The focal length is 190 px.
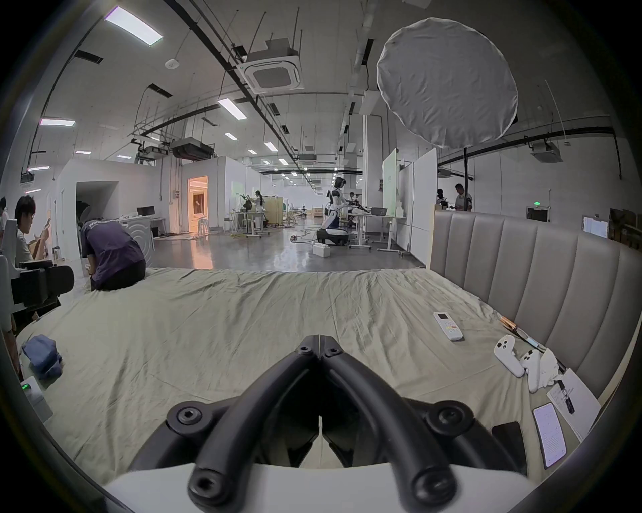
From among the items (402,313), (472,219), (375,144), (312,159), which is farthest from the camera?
(312,159)

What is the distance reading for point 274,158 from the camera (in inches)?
273.84

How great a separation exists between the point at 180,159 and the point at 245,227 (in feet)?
13.748

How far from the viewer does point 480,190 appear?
5.768m

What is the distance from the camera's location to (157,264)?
2.731 meters

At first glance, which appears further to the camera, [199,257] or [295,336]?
[199,257]

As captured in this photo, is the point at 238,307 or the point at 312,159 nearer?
the point at 238,307

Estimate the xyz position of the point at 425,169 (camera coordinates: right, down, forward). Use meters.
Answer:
(1.605, -1.350, 2.437)

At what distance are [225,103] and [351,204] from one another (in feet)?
12.442

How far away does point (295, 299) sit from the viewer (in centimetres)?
68.2

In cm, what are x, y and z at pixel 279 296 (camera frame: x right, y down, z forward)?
(-15.8, 15.1, 69.9)

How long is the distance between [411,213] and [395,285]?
2883mm

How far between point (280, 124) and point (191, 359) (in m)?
8.042

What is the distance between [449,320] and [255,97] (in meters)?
5.581

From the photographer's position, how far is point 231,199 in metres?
6.467

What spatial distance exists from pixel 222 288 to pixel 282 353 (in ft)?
1.597

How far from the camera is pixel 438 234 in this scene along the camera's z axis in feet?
2.939

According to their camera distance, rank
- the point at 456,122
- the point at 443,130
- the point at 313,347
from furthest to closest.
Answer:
the point at 443,130 > the point at 456,122 > the point at 313,347

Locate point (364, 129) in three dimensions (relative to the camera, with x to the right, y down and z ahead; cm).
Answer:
(137.6, -407.9, 511.5)

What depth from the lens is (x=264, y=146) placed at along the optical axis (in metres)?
6.639

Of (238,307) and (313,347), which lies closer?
(313,347)

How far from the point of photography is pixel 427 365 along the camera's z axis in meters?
0.341

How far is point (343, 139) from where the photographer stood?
6372 mm
